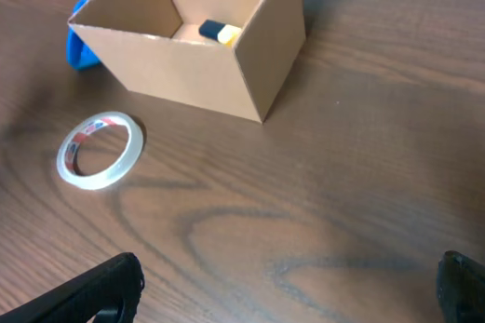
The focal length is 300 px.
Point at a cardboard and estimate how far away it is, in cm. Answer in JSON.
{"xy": [170, 64], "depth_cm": 28.5}
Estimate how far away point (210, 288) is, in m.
0.25
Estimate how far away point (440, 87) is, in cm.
30.6
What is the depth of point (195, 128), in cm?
33.2
